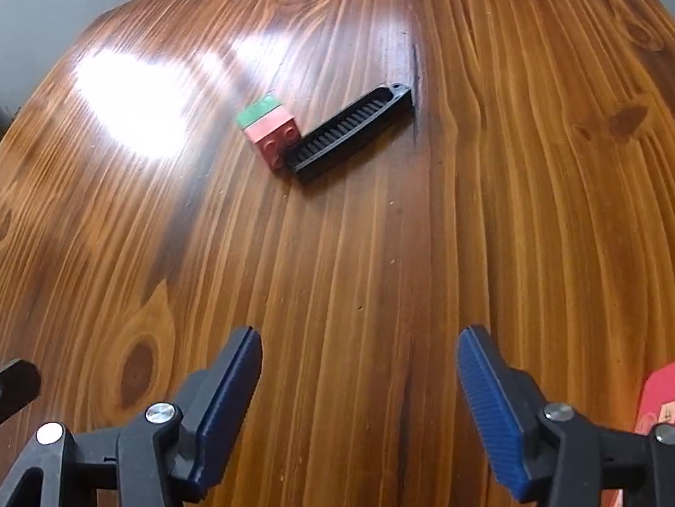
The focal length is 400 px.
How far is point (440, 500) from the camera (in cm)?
15.6
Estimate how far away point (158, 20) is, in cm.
50.4
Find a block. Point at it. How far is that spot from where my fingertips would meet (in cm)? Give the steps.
Where the fingertips would meet: at (362, 341), depth ≈ 12.9 cm
Block: at (273, 132), depth ≈ 25.5 cm
Ahead = object depth - fingertip depth = 25.5 - 12.9 = 12.6 cm
Right of the fingertips ≈ -5.7 cm
Down from the fingertips ≈ -10.1 cm
Distance = √(ahead² + right² + down²) = √(12.6² + (-5.7)² + (-10.1)²) = 17.1 cm
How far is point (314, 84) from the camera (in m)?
0.32
